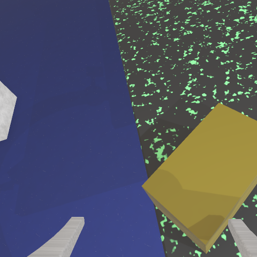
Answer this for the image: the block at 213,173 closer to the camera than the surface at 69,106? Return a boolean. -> true
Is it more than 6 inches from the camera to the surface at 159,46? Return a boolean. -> true
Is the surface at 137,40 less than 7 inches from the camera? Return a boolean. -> false
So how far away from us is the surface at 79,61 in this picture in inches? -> 82.5
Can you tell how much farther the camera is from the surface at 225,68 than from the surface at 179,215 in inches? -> 4.8
